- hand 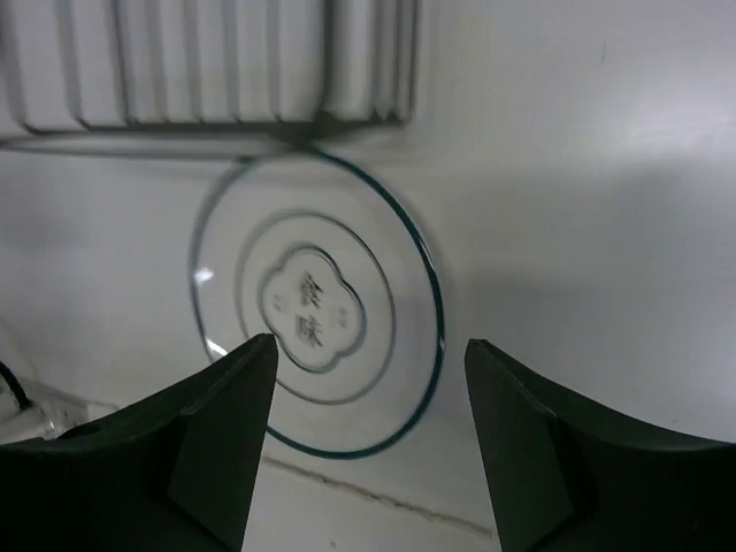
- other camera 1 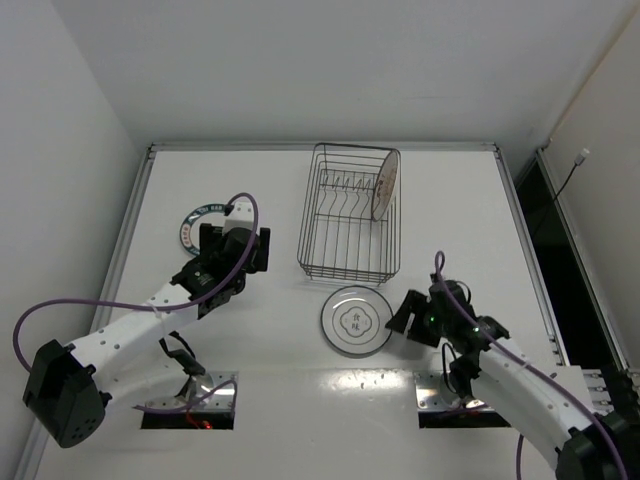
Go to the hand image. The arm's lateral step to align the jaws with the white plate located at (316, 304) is 31 mm left.
